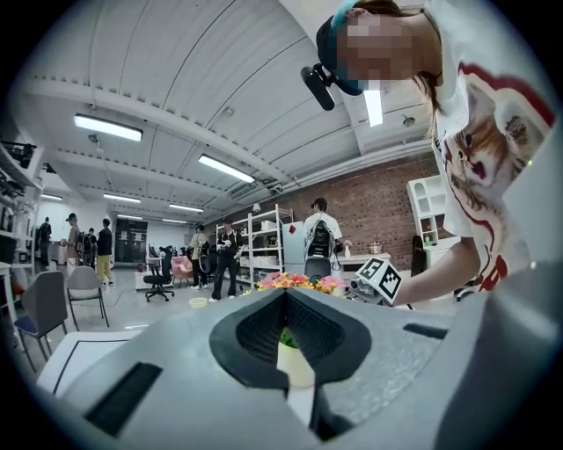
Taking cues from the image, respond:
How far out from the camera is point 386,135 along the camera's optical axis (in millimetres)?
1931

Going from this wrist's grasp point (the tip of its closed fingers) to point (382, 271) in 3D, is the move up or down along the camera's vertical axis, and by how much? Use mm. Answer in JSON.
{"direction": "down", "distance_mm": 43}

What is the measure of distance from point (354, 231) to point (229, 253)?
2.64 m

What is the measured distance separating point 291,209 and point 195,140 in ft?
8.83

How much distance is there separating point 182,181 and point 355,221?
444.9cm

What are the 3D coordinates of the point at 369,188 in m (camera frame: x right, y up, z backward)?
(1.834, 0.718, -2.477)

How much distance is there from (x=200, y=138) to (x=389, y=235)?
3.80 meters

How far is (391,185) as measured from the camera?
2.20 meters

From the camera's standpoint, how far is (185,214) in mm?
5051

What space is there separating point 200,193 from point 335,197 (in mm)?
4218

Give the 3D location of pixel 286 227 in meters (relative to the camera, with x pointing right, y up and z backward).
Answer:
(0.069, -0.107, -2.913)

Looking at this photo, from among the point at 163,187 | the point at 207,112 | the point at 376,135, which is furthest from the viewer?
the point at 163,187

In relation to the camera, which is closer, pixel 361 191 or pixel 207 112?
pixel 207 112

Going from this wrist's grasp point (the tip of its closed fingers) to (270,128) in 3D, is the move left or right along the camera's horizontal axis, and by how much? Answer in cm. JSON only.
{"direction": "left", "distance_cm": 22.3}

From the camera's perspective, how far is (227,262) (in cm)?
256.3

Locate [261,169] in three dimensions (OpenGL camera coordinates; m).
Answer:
(-0.479, 1.188, -2.819)

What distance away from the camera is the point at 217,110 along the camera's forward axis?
1467mm

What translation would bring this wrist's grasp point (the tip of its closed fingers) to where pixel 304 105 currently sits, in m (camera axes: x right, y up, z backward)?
(0.305, 1.758, -1.429)

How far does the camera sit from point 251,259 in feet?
11.06

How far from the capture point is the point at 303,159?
2860mm

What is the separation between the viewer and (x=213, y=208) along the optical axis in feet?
17.18

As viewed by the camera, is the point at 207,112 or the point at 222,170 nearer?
the point at 207,112

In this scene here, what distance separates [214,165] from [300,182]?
1.93 metres

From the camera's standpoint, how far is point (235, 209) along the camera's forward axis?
5132mm

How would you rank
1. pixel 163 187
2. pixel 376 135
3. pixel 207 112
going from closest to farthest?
pixel 207 112
pixel 376 135
pixel 163 187

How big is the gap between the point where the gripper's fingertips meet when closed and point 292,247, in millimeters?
2744

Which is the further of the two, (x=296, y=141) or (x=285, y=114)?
(x=296, y=141)
